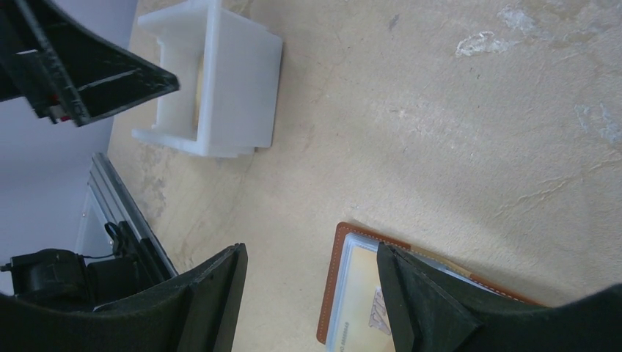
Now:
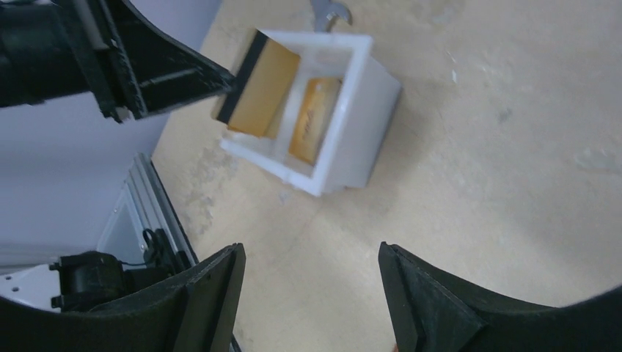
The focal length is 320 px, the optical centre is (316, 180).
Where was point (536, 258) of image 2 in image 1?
[437, 158]
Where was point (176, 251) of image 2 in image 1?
[140, 239]
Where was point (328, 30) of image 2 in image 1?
out of view
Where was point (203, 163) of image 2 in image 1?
[150, 147]
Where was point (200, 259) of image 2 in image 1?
[162, 242]
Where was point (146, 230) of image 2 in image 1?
[108, 224]
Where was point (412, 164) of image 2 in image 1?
[321, 95]
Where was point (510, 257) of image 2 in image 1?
[415, 163]
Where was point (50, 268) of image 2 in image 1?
[2, 269]
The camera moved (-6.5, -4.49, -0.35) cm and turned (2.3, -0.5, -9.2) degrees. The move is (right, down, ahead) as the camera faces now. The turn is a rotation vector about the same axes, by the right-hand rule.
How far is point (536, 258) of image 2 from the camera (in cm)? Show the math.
Match in image 1: (437, 158)
Lens distortion: small
Corrected for the turn = (437, 158) rotated by (-2.3, 0.5, 9.2) degrees = (441, 191)
Parallax in x = 441 − 536 = -95 px
Pixels from centre = 441 − 316 = 125 px
Depth = (focal length × move right − pixels from centre × move ahead) ÷ parallax = (320 × (-6.5) − 125 × (-0.35)) ÷ (-95) = (-2080 − (-43.75)) ÷ (-95) = -2036.25 ÷ (-95) = 21.4 cm
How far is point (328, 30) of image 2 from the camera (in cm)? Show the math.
Match in image 1: out of view, so can't triangulate
Estimated depth ≈ 35.4 cm
